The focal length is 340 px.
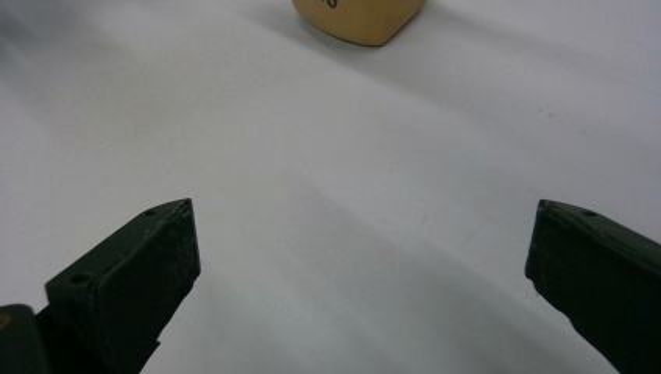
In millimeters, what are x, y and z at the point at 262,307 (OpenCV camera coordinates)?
(-26, 48, 133)

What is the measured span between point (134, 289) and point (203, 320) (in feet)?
0.258

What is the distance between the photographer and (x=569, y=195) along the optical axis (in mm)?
137

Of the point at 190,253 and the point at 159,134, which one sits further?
the point at 159,134

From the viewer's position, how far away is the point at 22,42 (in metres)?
0.255

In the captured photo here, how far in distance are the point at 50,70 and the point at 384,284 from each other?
26.5cm

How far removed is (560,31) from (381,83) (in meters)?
0.101

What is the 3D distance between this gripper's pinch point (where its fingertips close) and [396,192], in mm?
42

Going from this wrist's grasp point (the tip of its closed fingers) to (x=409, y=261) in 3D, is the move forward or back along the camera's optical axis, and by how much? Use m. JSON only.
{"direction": "forward", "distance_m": 0.022}

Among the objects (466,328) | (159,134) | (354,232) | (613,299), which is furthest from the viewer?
(159,134)

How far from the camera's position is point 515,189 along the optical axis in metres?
0.142

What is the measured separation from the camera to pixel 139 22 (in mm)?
245

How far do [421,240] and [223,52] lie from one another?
0.168 metres

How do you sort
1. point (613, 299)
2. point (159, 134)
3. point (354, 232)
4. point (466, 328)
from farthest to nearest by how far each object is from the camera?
1. point (159, 134)
2. point (354, 232)
3. point (466, 328)
4. point (613, 299)

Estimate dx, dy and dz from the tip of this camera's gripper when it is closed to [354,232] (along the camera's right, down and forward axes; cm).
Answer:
(0.2, 1.3, 3.0)

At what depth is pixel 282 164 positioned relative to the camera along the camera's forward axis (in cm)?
16.5

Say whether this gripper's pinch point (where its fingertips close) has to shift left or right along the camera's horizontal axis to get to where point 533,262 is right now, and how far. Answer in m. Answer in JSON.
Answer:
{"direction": "right", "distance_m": 0.044}

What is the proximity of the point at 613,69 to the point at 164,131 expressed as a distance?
0.765ft

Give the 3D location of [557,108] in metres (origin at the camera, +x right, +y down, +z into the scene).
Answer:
(0.107, -0.037, 0.158)

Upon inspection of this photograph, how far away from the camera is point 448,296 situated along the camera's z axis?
12.5 cm

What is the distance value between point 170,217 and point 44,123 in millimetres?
194

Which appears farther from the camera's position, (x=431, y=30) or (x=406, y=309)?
(x=431, y=30)

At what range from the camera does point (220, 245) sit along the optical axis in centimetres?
14.9

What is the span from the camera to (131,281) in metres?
0.063

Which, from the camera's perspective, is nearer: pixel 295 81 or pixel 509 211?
pixel 509 211

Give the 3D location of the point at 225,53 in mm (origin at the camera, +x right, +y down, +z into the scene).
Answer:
(-66, -84, 213)

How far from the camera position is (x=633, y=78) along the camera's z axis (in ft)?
0.525
